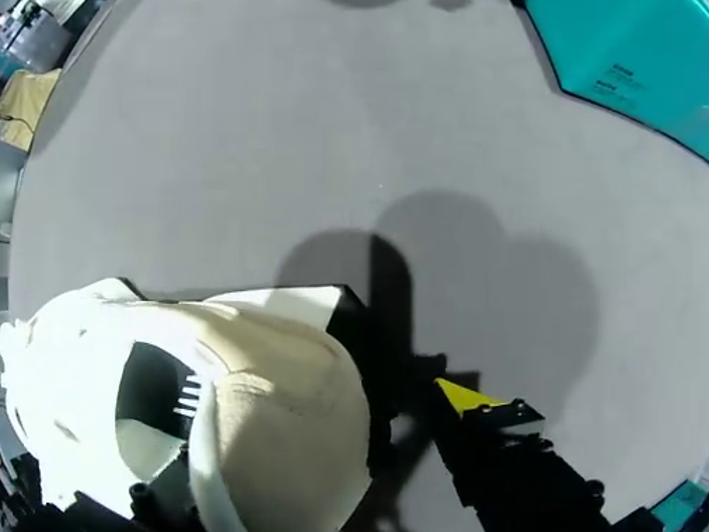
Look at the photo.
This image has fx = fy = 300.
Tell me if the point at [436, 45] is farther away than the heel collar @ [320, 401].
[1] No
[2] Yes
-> [2] Yes
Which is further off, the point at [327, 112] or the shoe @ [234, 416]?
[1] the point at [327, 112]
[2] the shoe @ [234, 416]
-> [1] the point at [327, 112]
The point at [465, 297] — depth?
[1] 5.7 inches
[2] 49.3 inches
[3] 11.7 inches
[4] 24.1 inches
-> [1] 5.7 inches
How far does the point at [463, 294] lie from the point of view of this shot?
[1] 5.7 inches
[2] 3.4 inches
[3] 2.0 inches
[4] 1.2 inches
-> [1] 5.7 inches
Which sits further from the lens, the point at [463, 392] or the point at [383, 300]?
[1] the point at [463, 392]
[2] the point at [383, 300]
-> [2] the point at [383, 300]
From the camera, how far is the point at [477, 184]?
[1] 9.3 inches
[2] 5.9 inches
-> [2] 5.9 inches
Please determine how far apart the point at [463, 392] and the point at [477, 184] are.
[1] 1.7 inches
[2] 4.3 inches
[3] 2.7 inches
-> [2] 4.3 inches
